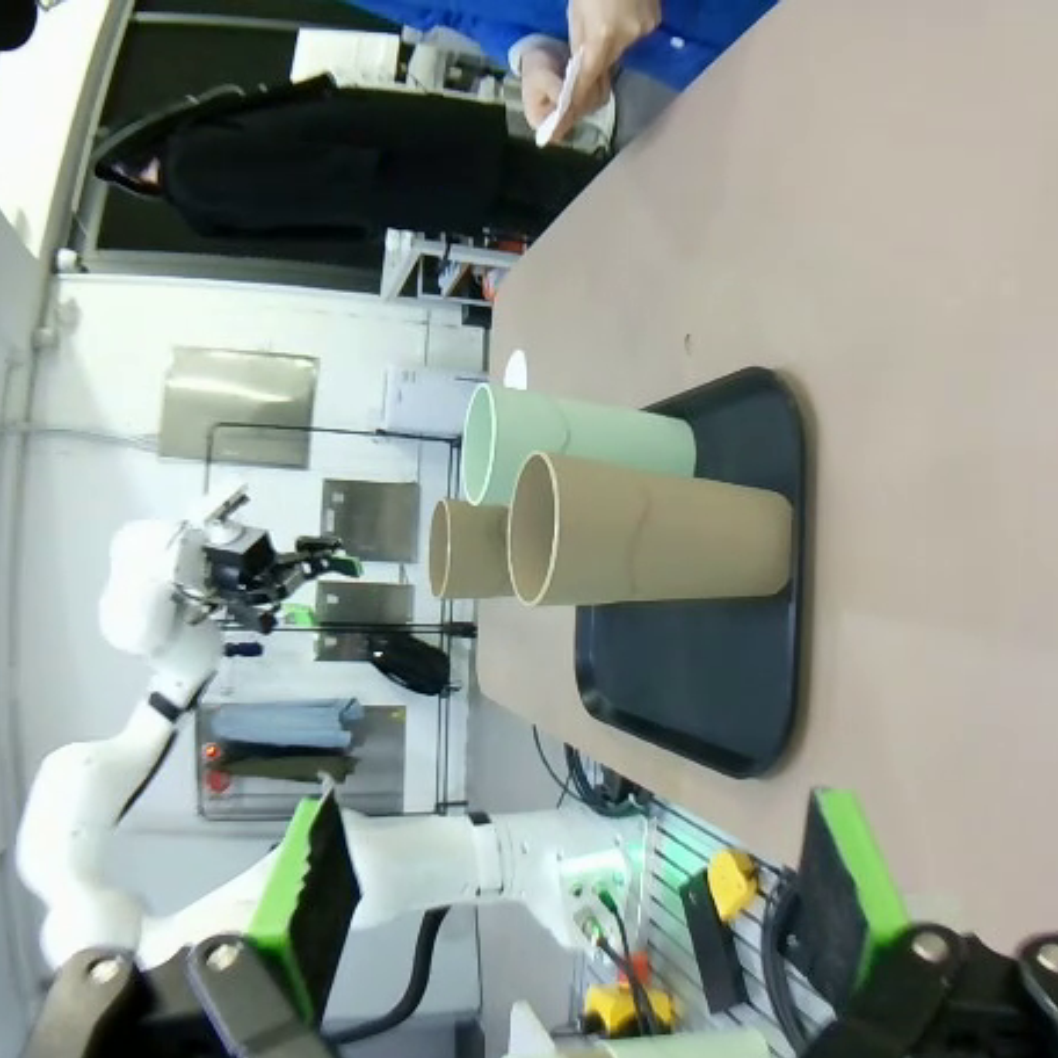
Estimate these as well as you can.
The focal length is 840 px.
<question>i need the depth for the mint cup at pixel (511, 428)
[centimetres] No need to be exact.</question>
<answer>The camera is 55 centimetres from the mint cup at pixel (511, 428).</answer>
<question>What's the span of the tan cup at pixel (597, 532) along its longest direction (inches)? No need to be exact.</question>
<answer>It's 7 inches long.</answer>
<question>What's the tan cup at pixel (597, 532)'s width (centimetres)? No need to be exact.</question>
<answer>My estimate is 7 centimetres.</answer>
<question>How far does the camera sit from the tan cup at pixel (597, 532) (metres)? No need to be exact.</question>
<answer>It's 0.43 metres away.</answer>
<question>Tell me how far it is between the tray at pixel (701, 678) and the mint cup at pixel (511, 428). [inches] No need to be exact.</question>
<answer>Roughly 9 inches.</answer>
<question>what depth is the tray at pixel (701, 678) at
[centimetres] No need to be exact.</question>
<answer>It's roughly 59 centimetres from the lens.</answer>
